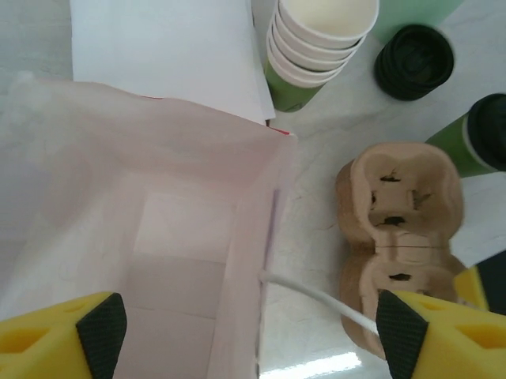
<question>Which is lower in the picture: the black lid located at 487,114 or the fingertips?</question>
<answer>The fingertips</answer>
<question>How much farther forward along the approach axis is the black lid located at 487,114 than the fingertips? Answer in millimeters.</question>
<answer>256 millimeters</answer>
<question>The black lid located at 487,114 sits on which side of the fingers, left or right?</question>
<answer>Right</answer>
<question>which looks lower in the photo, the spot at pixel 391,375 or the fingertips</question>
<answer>The spot at pixel 391,375</answer>
